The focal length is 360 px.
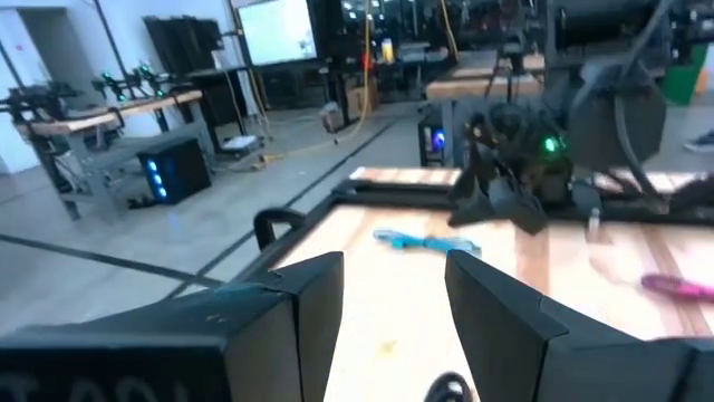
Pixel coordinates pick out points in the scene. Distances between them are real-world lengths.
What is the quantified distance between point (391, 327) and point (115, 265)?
2512mm

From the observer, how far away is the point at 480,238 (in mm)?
520

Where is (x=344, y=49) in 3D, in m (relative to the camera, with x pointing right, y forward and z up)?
(-0.193, 4.224, 1.813)

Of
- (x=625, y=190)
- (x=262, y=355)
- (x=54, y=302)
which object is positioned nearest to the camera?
(x=262, y=355)

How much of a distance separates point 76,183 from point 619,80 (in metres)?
3.739

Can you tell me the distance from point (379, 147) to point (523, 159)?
328.1cm

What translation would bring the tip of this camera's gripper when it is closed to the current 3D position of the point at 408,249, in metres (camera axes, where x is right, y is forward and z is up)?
(0.060, 0.416, -0.046)

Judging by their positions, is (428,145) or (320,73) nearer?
(428,145)

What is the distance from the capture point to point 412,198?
0.646 metres

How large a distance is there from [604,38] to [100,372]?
1.258 ft

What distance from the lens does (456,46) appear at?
3.563 m

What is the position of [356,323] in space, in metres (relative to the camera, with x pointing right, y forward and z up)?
(-0.005, 0.406, -0.133)

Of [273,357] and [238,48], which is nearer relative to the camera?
[273,357]

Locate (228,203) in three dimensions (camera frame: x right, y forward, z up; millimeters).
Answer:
(-1090, 2968, 5)

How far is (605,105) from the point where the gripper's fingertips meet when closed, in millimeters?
238

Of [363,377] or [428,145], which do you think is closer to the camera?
[363,377]

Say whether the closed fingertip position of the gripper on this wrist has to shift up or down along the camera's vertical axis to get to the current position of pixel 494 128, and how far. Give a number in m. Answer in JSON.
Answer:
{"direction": "up", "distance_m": 0.091}

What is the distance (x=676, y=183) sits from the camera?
0.559m

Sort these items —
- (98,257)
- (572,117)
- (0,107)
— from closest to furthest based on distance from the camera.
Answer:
(572,117), (98,257), (0,107)

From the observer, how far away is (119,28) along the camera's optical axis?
3.564m

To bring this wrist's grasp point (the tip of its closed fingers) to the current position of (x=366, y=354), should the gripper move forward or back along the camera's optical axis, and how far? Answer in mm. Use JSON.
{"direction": "forward", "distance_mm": 254}

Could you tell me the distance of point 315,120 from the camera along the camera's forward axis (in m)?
5.155

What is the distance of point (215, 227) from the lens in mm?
2599

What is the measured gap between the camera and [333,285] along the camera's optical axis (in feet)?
0.289

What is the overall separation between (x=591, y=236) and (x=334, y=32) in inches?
175.92

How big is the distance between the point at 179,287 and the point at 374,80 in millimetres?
3493

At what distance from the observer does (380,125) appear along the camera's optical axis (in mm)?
4292
